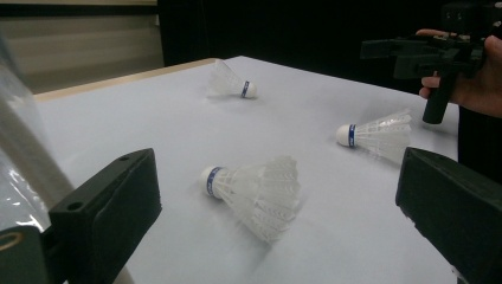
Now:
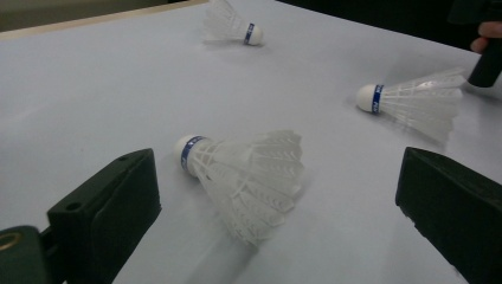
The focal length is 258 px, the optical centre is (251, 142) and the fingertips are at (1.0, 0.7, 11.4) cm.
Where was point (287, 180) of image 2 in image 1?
[288, 197]
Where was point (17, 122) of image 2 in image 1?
[67, 163]
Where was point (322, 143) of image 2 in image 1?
[313, 171]
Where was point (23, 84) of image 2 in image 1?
[66, 134]
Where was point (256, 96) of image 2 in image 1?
[256, 137]
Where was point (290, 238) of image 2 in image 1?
[295, 239]
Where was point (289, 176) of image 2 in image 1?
[289, 194]
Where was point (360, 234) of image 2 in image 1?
[351, 236]
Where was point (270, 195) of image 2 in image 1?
[276, 209]
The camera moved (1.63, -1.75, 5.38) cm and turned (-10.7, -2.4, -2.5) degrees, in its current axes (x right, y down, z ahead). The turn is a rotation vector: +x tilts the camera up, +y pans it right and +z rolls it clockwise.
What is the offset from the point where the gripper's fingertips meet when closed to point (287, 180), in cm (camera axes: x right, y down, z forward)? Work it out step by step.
Match in image 1: (288, 197)
Lens distortion: small
With the camera's turn undone = (288, 197) rotated by (10.7, 2.4, 2.5) degrees = (297, 150)
Disparity in y = 150 - 180 = -30 px
Pixels from centre = 150 - 142 = 8 px
Depth = (focal length * move down - pixels from centre * move ahead) / disparity = (258 * (-1.75) - 8 * 5.38) / (-30) = (-451.5 - 43.04) / (-30) = -494.54 / (-30) = 16.5 cm
Right of the camera = (x - centre x) * depth / focal length = (287 - 251) * 16.5 / 258 = 2.3 cm
Down from the camera = (y - centre y) * depth / focal length = (180 - 142) * 16.5 / 258 = 2.4 cm
Offset = (right, down, depth) - fingertips = (2.3, 2.4, 16.5) - (1.0, 0.7, 11.4) = (1.3, 1.7, 5.1) cm
If I closed now, would that point be between the fingertips? no
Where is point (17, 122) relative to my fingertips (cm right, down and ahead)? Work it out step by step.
Match in image 1: (67, 163)
Lens distortion: small
With the camera's turn undone = (67, 163) rotated by (10.7, 2.4, 2.5) degrees = (82, 107)
Disparity in x = 82 - 17 = 65 px
Pixels from centre = 82 - 251 = -169 px
Depth = (focal length * move right - pixels from centre * move ahead) / disparity = (258 * 1.63 - (-169) * 5.38) / 65 = (420.54 - (-909.22)) / 65 = 1329.76 / 65 = 20.5 cm
Right of the camera: about -18.8 cm
Down from the camera: about -1.6 cm
Offset = (right, down, depth) - fingertips = (-18.8, -1.6, 20.5) - (1.0, 0.7, 11.4) = (-19.8, -2.3, 9.1) cm
If I closed now, would that point be between the fingertips? no
